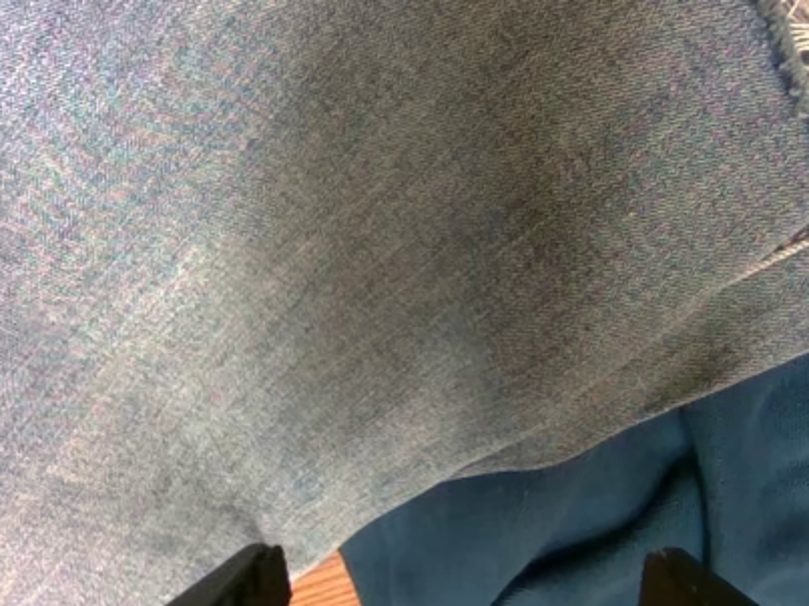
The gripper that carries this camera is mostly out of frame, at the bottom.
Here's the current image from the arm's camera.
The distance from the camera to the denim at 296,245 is 0.149 m.
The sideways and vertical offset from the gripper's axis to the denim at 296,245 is 0.038 m to the left and 0.030 m up.
